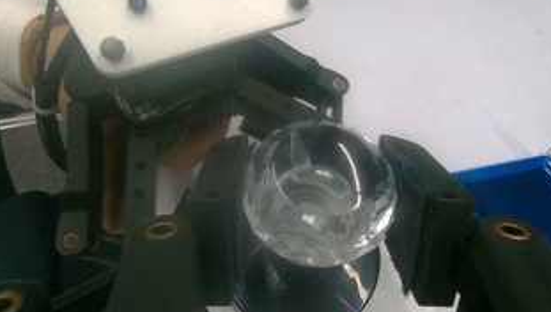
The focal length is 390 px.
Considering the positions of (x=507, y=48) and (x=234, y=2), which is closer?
(x=234, y=2)

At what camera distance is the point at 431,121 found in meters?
0.31

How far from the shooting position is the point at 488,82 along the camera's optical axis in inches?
13.34

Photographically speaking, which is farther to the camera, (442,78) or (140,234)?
(442,78)

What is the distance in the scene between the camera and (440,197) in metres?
0.07

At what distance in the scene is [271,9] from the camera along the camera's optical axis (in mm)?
103

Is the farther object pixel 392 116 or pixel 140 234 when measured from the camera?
pixel 392 116

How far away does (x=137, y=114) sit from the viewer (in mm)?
139

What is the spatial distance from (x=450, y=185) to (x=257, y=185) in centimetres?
4.1

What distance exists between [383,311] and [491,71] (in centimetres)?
25.5

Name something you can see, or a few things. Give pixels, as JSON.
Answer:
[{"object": "clear faceted crystal knob", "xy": [318, 190]}]

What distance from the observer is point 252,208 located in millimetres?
84

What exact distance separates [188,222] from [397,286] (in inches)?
7.13

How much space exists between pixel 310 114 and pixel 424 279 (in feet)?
0.33

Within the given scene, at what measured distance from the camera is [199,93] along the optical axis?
0.481ft

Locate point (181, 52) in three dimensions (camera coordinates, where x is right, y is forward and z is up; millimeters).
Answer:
(-24, 97, 26)

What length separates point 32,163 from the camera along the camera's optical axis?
3.683 feet

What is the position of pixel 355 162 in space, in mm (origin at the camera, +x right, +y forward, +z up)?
(18, 88, -1)
